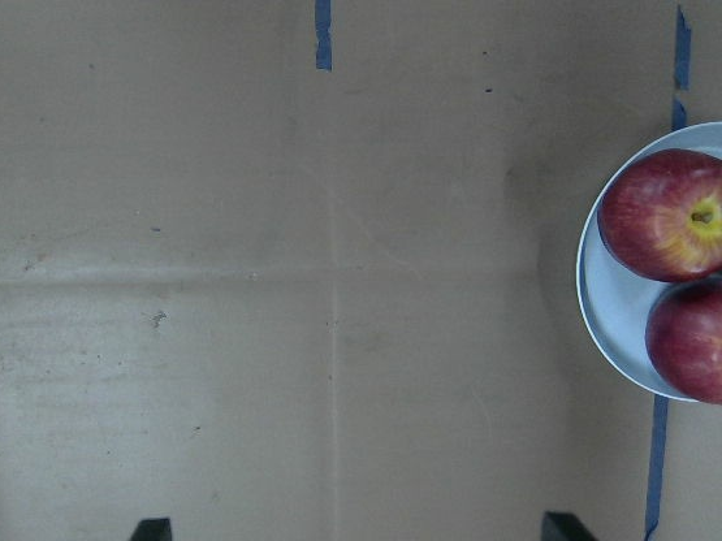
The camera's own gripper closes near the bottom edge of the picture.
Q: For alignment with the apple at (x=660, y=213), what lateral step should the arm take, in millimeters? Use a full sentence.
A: The TCP must translate sideways to align with the apple at (x=660, y=213), by 186 mm to the right.
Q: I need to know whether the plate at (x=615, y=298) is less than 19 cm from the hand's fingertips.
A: No.
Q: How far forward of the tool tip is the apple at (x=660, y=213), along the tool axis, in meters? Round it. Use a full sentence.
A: Measured along the approach axis, the fingertips are short of the apple at (x=660, y=213) by 0.19 m.
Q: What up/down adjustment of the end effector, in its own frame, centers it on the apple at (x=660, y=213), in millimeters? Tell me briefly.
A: Move 97 mm up.
